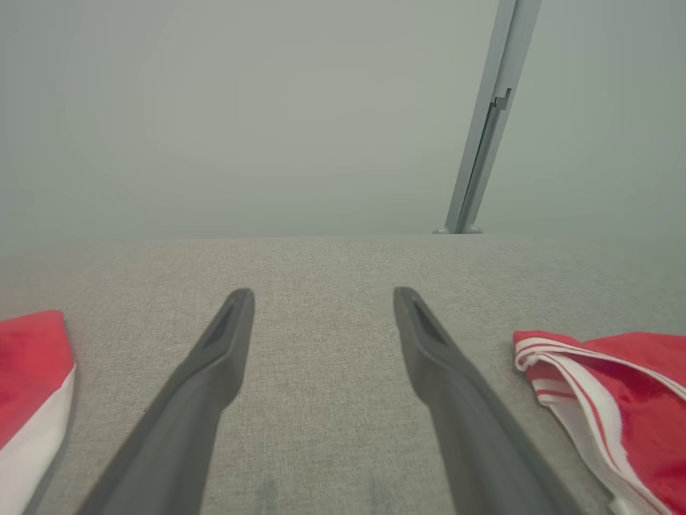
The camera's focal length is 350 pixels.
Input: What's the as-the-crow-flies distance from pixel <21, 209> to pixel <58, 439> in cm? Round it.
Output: 59
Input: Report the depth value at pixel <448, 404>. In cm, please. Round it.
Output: 7
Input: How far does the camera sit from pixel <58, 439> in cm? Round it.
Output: 15
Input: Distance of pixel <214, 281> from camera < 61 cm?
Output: yes
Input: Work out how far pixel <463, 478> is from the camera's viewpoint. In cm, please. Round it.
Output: 6
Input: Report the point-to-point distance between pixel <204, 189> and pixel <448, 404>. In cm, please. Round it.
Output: 61
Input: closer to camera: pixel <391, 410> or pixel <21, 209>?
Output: pixel <391, 410>
